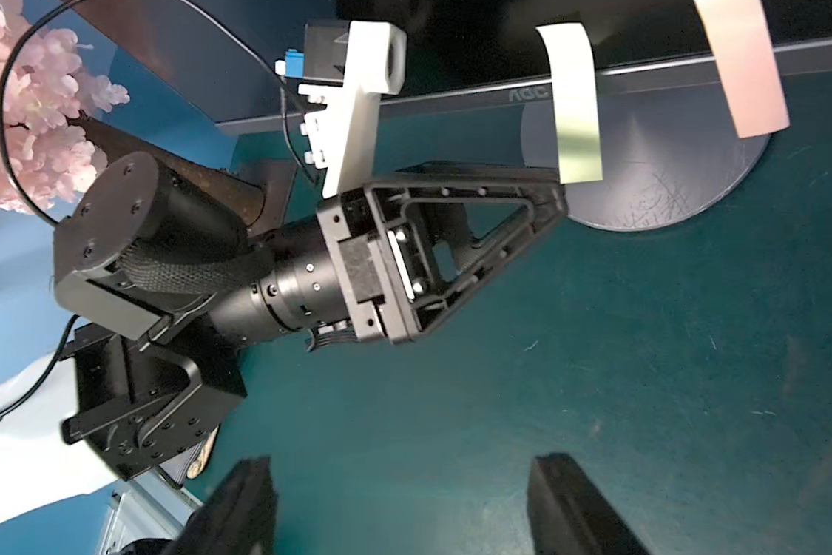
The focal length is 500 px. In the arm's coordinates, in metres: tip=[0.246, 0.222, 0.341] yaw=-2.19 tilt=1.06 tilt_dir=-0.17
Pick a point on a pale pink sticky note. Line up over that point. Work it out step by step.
Pale pink sticky note: pixel (733, 12)
Where the gripper would land: (698, 477)
Error right in the image ≈ 0.081 m
Error up in the image ≈ 0.151 m
Image right, in the arm's axes = (cos(yaw), sin(yaw)) = (cos(-2.19), sin(-2.19)) = (-0.580, -0.814)
Image up, in the arm's axes = (-sin(yaw), cos(yaw)) = (0.814, -0.580)
Move = error right × image right + error up × image up = 0.081 × (-0.580, -0.814) + 0.151 × (0.814, -0.580) = (0.076, -0.154) m
New position = tip + move = (0.246, 0.222) + (0.076, -0.154) = (0.322, 0.068) m
Length of the move = √(0.076² + (-0.154)²) = 0.172 m
Lined up before the move (within 0.02 m)? 0.172 ≥ 0.02, so no
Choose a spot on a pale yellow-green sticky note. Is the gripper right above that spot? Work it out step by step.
Pale yellow-green sticky note: pixel (565, 37)
Where the gripper would land: (698, 477)
Error right in the image ≈ 0.020 m (as if seen from straight overhead; perspective puts the point's pixel left of the landing spot)
Error up in the image ≈ 0.172 m
Image right, in the arm's axes = (cos(yaw), sin(yaw)) = (cos(-2.19), sin(-2.19)) = (-0.580, -0.814)
Image up, in the arm's axes = (-sin(yaw), cos(yaw)) = (0.814, -0.580)
Move = error right × image right + error up × image up = 0.020 × (-0.580, -0.814) + 0.172 × (0.814, -0.580) = (0.128, -0.116) m
New position = tip + move = (0.246, 0.222) + (0.128, -0.116) = (0.374, 0.106) m
Length of the move = √(0.128² + (-0.116)²) = 0.173 m
Lined up (within 0.02 m)? 0.173 ≥ 0.02, so no
